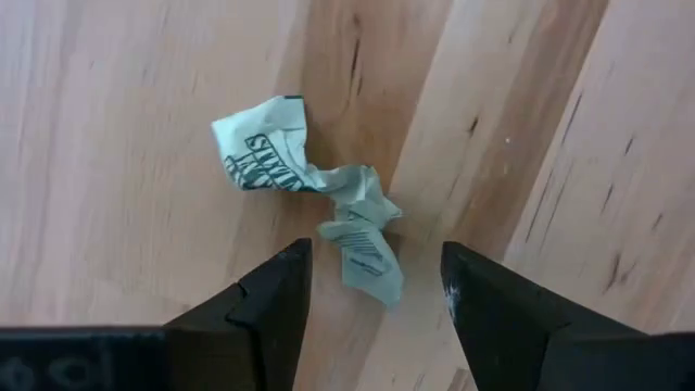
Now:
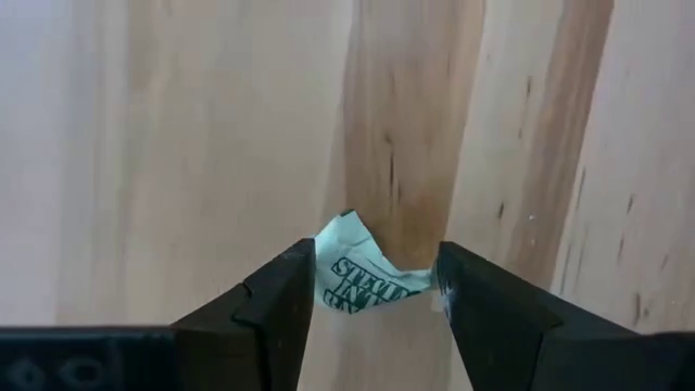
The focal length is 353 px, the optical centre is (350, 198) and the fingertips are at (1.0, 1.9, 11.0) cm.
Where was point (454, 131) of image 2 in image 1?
[433, 25]
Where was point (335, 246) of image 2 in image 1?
[259, 121]
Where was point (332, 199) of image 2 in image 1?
[285, 77]
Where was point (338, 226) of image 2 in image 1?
[274, 106]
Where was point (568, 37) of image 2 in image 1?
out of view
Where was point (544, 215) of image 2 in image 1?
[524, 139]
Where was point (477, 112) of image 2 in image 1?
[463, 7]
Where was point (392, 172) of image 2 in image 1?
[355, 59]
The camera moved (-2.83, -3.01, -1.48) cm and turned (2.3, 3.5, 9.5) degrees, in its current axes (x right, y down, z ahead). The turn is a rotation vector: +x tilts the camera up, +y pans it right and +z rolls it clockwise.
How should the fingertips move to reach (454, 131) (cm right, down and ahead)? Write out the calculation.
Same point in image 1: (433, 25)
Lens distortion: small
Without the rotation = (433, 25) rotated by (-2.3, -3.5, -9.5) degrees = (382, 35)
Disparity in y = 35 - 131 = -96 px
Pixels from centre = 35 - 198 = -163 px
Depth = (focal length × move down - pixels from centre × move ahead) / disparity = (353 × (-3.01) - (-163) × (-1.48)) / (-96) = (-1062.53 - 241.24) / (-96) = -1303.77 / (-96) = 13.6 cm
Right of the camera = (x - centre x) × depth / focal length = (454 - 350) × 13.6 / 353 = 4.0 cm
Down from the camera = (y - centre y) × depth / focal length = (131 - 198) × 13.6 / 353 = -2.6 cm
From the fingertips = (right, down, depth) - fingertips = (4.0, -2.6, 13.6) - (1.0, 1.9, 11.0) = (3.0, -4.5, 2.6) cm
Between the fingers? no
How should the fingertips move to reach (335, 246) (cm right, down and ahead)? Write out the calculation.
Same point in image 1: (259, 121)
Lens distortion: small
Without the rotation = (259, 121) rotated by (-2.3, -3.5, -9.5) degrees = (226, 152)
Disparity in x = 226 - 335 = -109 px
Pixels from centre = 226 - 350 = -124 px
Depth = (focal length × move right - pixels from centre × move ahead) / disparity = (353 × (-2.83) - (-124) × (-1.48)) / (-109) = (-998.99 - 183.52) / (-109) = -1182.51 / (-109) = 10.8 cm
Right of the camera = (x - centre x) × depth / focal length = (335 - 350) × 10.8 / 353 = -0.5 cm
Down from the camera = (y - centre y) × depth / focal length = (246 - 198) × 10.8 / 353 = 1.5 cm
From the fingertips = (right, down, depth) - fingertips = (-0.5, 1.5, 10.8) - (1.0, 1.9, 11.0) = (-1.5, -0.4, -0.2) cm
Between the fingers? yes
